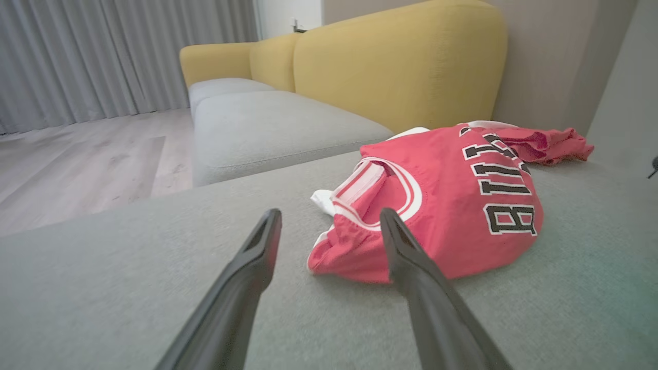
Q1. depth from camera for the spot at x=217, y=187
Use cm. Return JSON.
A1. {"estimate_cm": 36.4}

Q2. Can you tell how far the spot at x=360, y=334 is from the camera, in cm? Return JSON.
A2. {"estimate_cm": 16.5}

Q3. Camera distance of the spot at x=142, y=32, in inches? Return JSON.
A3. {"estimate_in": 104.3}

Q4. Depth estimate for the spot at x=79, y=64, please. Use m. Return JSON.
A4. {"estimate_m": 2.504}

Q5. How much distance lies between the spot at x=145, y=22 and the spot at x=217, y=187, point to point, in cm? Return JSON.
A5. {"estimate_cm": 348.3}

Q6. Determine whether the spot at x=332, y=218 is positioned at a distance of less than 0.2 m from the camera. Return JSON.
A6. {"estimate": false}

